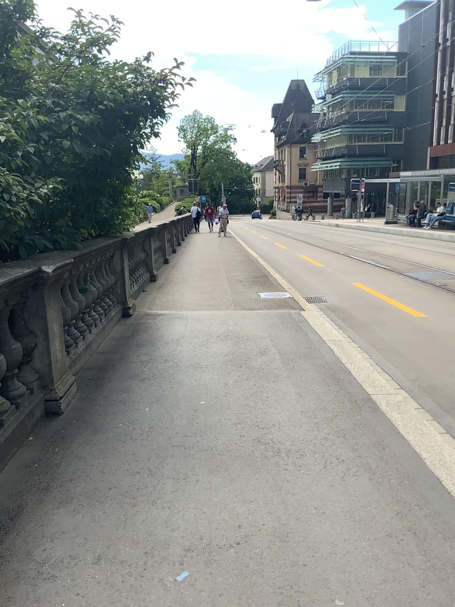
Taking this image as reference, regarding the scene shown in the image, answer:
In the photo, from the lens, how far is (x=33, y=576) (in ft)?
6.56

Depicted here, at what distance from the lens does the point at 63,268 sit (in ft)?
11.8

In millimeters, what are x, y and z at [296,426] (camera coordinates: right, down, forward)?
(465, 866, 3377)

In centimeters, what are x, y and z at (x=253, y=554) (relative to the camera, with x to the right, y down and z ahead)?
(11, 109, 213)

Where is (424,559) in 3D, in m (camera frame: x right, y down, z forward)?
(0.83, 1.10, 2.12)

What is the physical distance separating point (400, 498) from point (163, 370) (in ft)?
7.79

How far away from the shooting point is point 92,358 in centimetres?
475

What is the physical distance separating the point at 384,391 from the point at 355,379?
29 centimetres

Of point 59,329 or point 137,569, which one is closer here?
point 137,569

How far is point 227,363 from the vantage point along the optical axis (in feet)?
15.1

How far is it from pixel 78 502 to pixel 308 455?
132 cm

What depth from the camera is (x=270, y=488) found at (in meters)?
2.65

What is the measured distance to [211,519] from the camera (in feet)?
7.79

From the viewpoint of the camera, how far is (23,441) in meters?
3.03

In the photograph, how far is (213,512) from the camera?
2430 mm

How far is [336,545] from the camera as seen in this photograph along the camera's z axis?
220cm

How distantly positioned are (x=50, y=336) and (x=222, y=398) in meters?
1.33

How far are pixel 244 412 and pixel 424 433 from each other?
120cm

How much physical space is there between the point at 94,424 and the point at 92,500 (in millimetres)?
895
